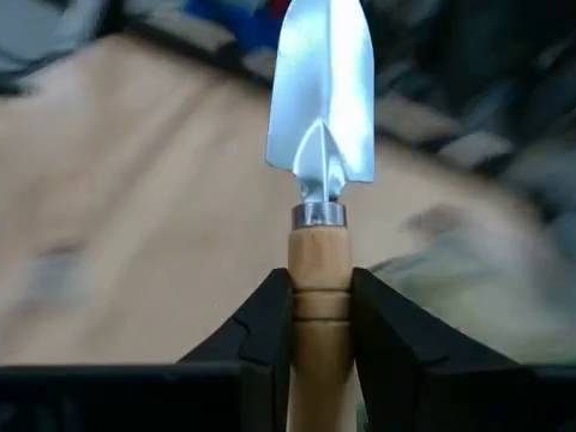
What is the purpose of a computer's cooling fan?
A cooling fan moves air through the computer to carry heat away from its components.

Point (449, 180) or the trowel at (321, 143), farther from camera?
point (449, 180)

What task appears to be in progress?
A gripper appears to be holding up or moving a hand trowel.

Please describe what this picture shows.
The picture shows a small trowel with a metal blade and a wooden handle held between black gripper fingers, above a blurred light brown surface with indistinct items around it.

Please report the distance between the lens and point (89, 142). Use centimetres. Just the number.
40.1

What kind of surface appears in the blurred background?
A light brown surface.

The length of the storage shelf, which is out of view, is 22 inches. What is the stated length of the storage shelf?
The stated length of the storage shelf is 22 inches.

